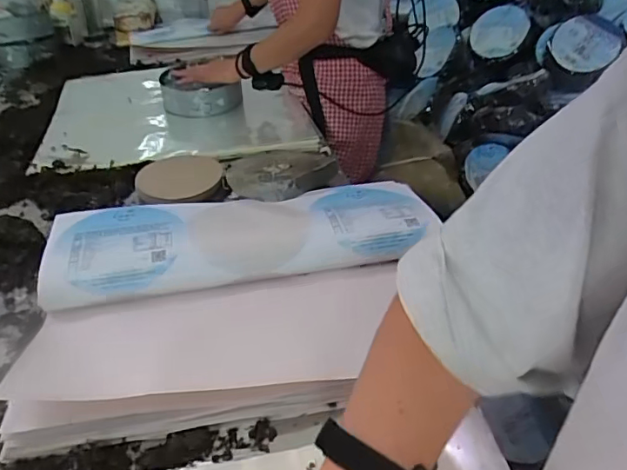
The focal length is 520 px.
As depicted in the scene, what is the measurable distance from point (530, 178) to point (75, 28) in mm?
1707

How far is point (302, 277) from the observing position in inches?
25.97

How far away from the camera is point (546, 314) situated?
0.962ft

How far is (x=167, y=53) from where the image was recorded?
1.478 metres

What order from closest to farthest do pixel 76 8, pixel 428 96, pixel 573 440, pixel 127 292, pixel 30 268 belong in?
1. pixel 573 440
2. pixel 127 292
3. pixel 30 268
4. pixel 428 96
5. pixel 76 8

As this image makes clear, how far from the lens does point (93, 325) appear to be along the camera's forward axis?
60.4 centimetres

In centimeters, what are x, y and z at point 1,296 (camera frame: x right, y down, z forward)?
(-40.3, 8.0, 66.7)

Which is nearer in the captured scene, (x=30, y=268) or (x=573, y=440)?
(x=573, y=440)

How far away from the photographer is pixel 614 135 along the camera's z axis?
246mm

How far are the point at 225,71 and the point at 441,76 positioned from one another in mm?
637

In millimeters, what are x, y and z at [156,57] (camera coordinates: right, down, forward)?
(-444, -500, 1450)

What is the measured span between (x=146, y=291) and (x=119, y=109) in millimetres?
717

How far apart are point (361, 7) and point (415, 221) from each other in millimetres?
534

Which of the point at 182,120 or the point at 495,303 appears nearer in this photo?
the point at 495,303

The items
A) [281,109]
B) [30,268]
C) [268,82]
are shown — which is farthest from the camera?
[281,109]

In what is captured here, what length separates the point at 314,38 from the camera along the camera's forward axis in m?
1.048

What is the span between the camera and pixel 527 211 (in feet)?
0.978

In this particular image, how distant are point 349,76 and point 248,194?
40.8 centimetres

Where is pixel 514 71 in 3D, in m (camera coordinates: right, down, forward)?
(0.524, -0.428, 1.375)

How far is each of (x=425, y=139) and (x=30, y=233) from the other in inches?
36.42

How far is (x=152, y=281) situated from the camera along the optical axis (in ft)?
2.050

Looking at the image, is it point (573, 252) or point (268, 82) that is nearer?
point (573, 252)

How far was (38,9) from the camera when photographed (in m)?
1.546
